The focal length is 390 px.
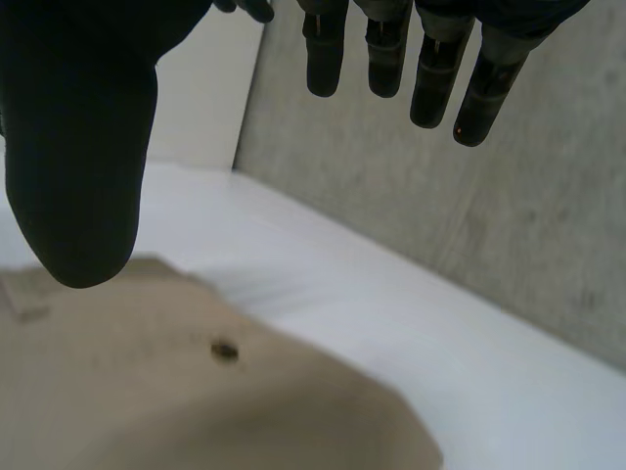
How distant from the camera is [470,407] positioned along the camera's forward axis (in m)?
0.383

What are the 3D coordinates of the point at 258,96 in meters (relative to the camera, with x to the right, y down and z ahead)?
(-0.114, -0.304, 0.866)

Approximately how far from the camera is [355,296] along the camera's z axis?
50.5cm

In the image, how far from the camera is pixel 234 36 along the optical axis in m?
0.855

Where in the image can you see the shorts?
(196, 392)

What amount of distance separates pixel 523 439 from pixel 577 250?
300mm

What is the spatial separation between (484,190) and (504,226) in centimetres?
6.4

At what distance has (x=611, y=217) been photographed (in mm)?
514

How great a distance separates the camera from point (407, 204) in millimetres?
686

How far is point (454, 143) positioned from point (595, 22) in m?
0.227

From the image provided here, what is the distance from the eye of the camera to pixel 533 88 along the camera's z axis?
54.8 cm

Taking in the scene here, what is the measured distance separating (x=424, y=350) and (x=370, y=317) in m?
0.071

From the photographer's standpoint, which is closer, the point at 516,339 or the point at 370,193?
the point at 516,339

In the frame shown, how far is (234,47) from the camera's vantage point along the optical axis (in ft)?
2.844

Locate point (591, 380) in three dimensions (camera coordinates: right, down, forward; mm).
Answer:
(348, 184, 471)

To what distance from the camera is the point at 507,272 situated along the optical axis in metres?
0.600

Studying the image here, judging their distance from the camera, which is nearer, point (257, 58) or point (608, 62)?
point (608, 62)

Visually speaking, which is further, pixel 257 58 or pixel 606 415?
pixel 257 58
